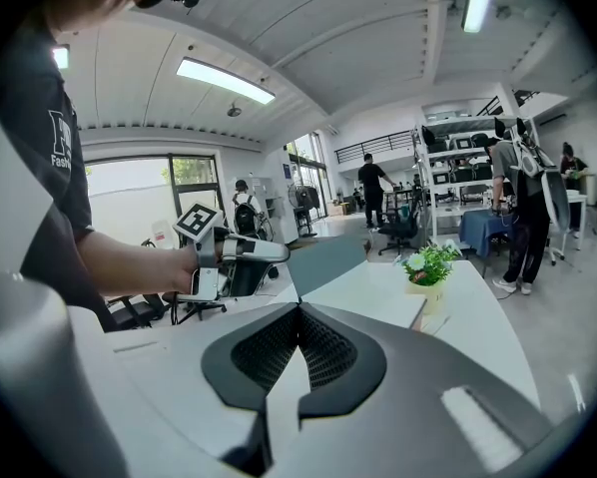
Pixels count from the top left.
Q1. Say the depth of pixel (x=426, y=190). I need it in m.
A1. Approximately 1.820 meters.

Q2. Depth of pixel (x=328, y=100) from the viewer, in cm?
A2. Approximately 205.1 centimeters.

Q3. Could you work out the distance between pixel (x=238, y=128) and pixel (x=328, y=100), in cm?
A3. Approximately 182.7 centimeters.

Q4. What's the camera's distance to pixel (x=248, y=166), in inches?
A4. Approximately 127.6 inches.

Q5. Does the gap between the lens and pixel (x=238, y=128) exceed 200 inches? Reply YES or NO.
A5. NO.

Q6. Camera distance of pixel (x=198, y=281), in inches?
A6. Approximately 8.0 inches.

